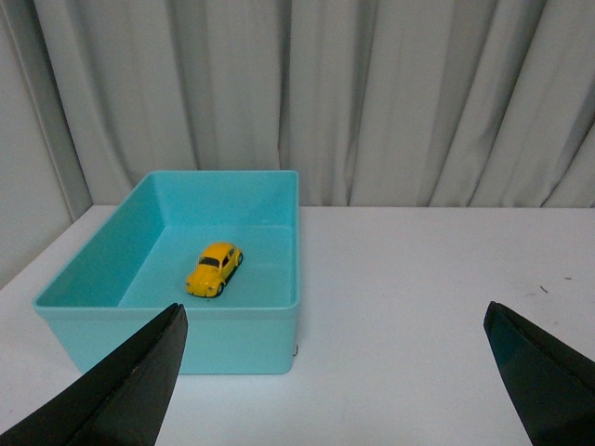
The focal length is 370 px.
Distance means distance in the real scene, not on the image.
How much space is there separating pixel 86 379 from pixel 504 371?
0.10m

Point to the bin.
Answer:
(242, 339)

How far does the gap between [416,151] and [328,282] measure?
0.28 m

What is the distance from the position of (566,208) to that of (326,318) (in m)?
0.58

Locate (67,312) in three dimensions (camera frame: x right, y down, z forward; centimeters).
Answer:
(-19.8, 7.3, 31.8)

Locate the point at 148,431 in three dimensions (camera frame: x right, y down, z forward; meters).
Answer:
(-0.033, 0.045, 0.081)

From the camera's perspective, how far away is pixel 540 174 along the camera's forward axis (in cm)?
63.0

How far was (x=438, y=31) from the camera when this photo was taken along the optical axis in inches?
20.52

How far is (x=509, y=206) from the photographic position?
0.68 metres

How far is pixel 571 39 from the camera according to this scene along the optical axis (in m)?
0.52

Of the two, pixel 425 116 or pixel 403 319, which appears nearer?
pixel 403 319

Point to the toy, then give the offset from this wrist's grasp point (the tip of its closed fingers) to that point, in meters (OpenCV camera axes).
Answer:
[214,269], offset (-0.111, 0.030, 0.355)

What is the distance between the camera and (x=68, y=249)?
0.58 m

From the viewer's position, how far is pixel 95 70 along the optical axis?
556 millimetres

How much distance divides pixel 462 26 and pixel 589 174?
356 mm

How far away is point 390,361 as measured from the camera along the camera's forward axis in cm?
39.8

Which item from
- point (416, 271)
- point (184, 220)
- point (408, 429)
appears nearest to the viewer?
point (408, 429)

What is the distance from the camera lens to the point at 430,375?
0.38 metres
